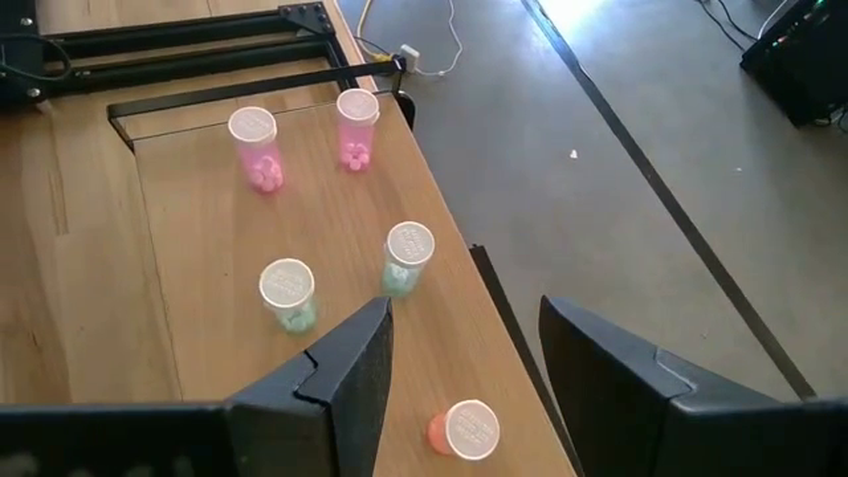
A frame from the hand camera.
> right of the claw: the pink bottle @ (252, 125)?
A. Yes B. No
B. No
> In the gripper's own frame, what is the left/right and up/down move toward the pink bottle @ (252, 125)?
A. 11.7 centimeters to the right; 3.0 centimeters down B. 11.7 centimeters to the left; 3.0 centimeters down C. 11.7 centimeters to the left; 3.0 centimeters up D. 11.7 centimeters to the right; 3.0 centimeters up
C. 11.7 centimeters to the left; 3.0 centimeters up
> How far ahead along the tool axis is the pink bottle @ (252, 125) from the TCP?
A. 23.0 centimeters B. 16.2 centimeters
B. 16.2 centimeters
